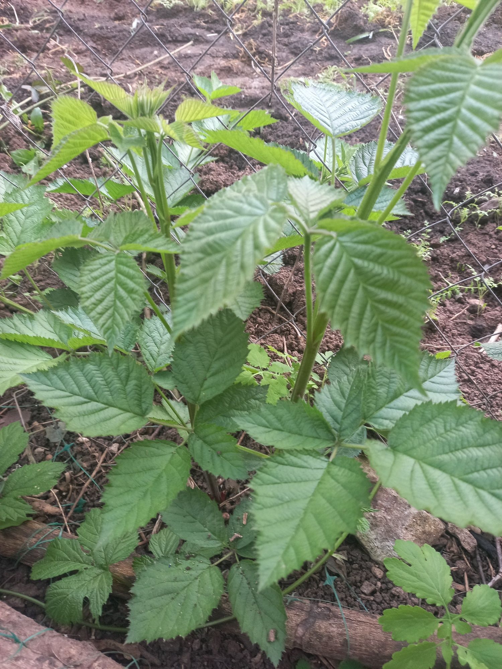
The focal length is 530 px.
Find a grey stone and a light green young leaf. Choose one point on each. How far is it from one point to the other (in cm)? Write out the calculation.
Grey stone: at (396, 525), depth ≈ 43.9 cm
Light green young leaf: at (373, 293), depth ≈ 23.9 cm
Difference in the image plane ≈ 19.0 cm
Depth difference = 43.9 - 23.9 = 20.0 cm
Distance = sqrt(difference in the image plane^2 + depth difference^2) = sqrt(19.0^2 + 20.0^2) = 27.6 cm
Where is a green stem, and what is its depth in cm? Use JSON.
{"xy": [325, 556], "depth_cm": 34.0}
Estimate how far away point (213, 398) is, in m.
0.327
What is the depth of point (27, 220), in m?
0.414
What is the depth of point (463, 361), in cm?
55.5
